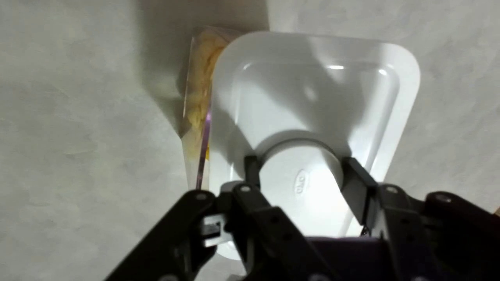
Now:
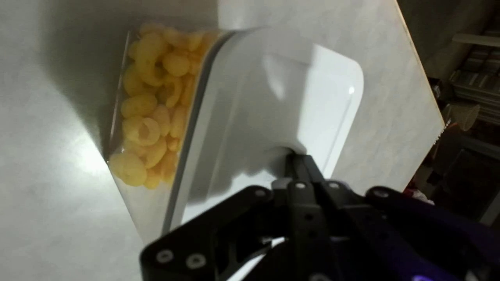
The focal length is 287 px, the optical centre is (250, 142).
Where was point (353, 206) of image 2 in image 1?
on the gripper
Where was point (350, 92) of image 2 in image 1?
moved
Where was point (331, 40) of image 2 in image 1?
[390, 11]
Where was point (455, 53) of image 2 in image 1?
out of view
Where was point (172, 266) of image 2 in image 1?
on the gripper
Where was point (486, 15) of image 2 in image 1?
out of view
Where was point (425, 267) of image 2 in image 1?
on the gripper
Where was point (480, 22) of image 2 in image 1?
out of view
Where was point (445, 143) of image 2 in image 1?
out of view
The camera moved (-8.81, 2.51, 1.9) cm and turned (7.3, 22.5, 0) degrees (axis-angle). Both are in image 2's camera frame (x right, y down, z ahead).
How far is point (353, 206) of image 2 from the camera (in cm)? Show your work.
Match in image 1: it moves with the camera, so can't triangulate
Depth by eye ~ 10.5 cm
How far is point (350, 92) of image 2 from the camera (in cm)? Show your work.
Match in image 1: it moved, so can't triangulate
Depth by eye ~ 17.2 cm
